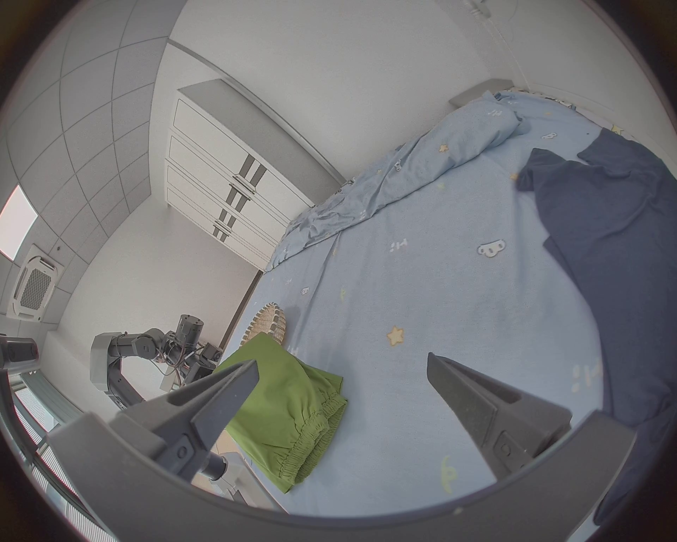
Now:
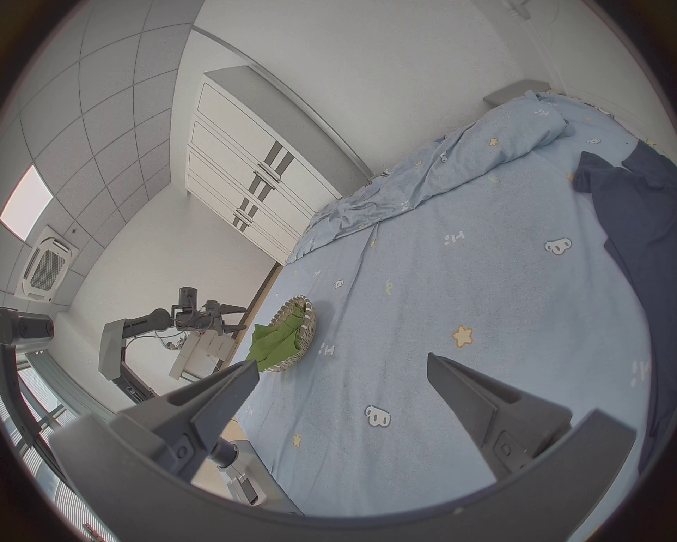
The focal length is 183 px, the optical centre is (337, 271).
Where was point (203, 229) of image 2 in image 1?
[185, 240]
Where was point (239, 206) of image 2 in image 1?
[218, 217]
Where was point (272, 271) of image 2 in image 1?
[256, 277]
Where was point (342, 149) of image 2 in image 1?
[314, 158]
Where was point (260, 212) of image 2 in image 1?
[238, 223]
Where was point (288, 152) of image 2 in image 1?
[260, 165]
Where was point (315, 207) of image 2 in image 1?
[290, 215]
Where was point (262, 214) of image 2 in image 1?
[240, 224]
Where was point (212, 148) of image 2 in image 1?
[188, 162]
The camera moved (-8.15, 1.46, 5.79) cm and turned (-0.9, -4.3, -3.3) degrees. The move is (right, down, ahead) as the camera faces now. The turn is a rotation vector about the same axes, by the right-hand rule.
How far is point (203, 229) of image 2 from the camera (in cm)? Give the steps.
In image 1: (185, 240)
Lens distortion: too large to triangulate
Depth ≈ 304.3 cm
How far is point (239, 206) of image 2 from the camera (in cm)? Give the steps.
In image 1: (218, 217)
Lens distortion: too large to triangulate
Depth ≈ 184.6 cm
